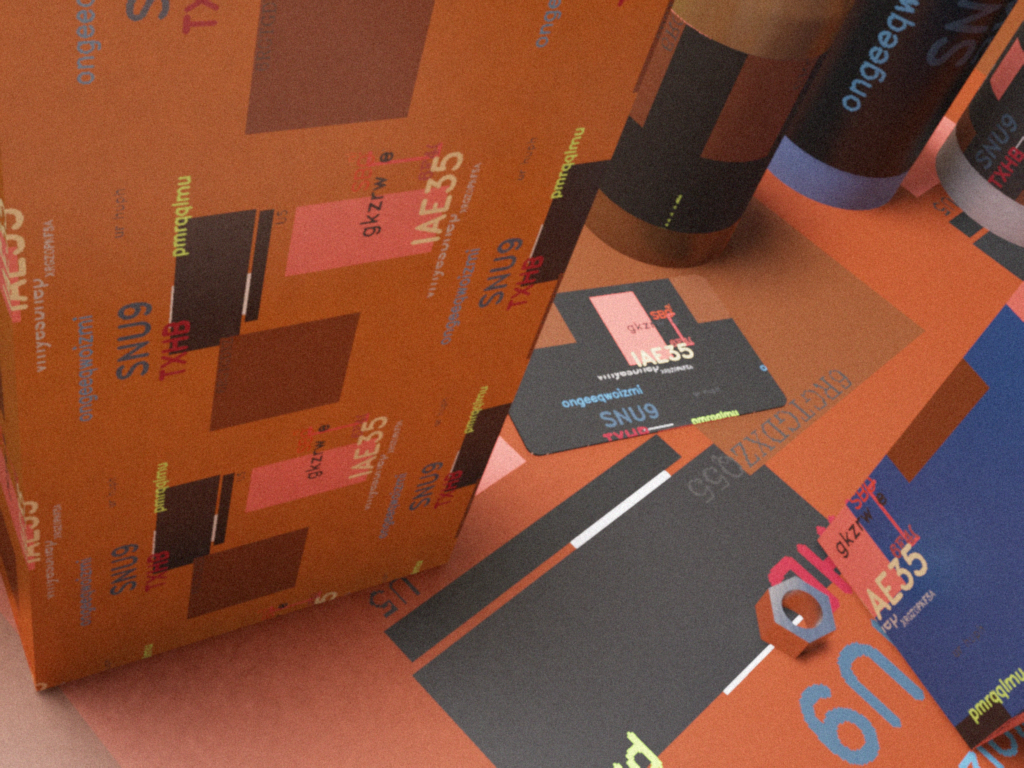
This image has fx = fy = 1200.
Looking through the camera, the card at (637, 366) is about 342 millimetres away.
Looking through the camera, the surface at (483, 482) is about 302 millimetres away.
Looking through the camera, the nut at (803, 605) is about 298 millimetres away.
Looking through the camera, the surface at (225, 347) is about 185 millimetres away.
Looking through the camera, the surface at (889, 465) is about 290 millimetres away.
Looking through the camera, the surface at (509, 537) is about 293 millimetres away.
The distance from the camera to the surface at (327, 165) comes out to 166 millimetres.
